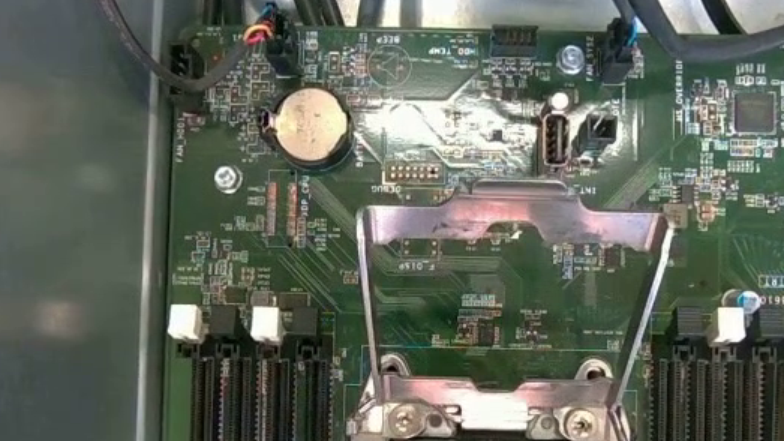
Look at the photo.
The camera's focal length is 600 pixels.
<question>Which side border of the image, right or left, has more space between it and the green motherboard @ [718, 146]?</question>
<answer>Left.</answer>
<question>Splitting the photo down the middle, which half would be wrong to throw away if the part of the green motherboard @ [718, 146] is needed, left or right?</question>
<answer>Right.</answer>
